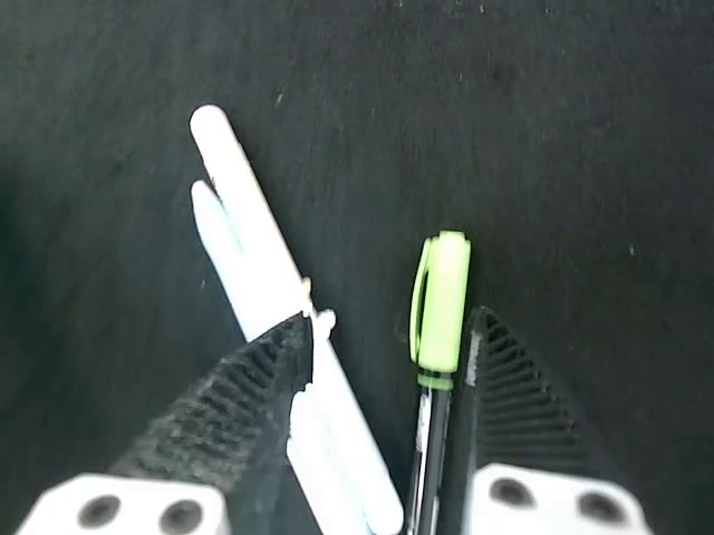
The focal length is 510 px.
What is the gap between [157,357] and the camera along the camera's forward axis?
0.170 metres

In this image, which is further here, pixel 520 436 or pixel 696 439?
pixel 696 439

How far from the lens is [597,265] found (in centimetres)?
16.4

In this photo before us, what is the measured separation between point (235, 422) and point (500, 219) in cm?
10.9

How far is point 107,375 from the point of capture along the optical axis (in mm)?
171

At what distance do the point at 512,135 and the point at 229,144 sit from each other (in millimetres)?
92

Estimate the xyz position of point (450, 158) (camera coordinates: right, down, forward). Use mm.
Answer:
(33, -34, 166)

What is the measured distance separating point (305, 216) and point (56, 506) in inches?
4.37

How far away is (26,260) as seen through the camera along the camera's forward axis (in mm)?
173

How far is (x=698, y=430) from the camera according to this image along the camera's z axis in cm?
16.2

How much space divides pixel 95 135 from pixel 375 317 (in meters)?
0.113

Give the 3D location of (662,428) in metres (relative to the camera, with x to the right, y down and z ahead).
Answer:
(0.100, 0.053, 0.162)

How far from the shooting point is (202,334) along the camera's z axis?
0.170 metres

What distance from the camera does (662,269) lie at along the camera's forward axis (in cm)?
16.3

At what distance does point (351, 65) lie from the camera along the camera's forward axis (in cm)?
16.8

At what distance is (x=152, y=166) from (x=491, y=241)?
11.6 cm

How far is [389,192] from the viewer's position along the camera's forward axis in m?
0.167

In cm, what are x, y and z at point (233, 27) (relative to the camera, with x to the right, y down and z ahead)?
(-3.9, -7.9, 16.9)

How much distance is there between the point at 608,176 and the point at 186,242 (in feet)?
0.459

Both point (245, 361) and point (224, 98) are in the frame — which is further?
point (224, 98)

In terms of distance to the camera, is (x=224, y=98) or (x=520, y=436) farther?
(x=224, y=98)
